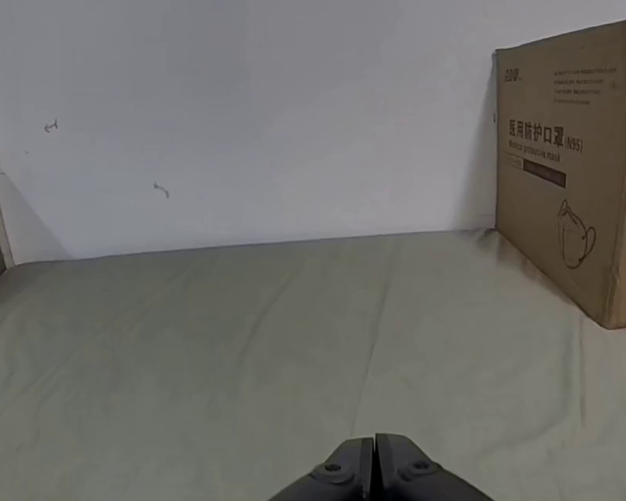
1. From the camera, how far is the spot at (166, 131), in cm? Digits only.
113.1
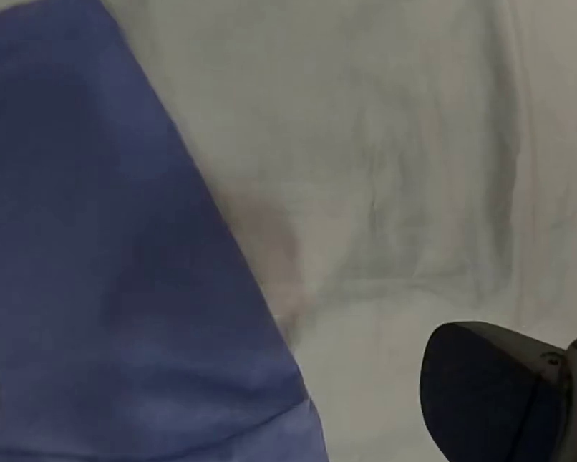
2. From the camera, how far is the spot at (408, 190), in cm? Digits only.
16.4
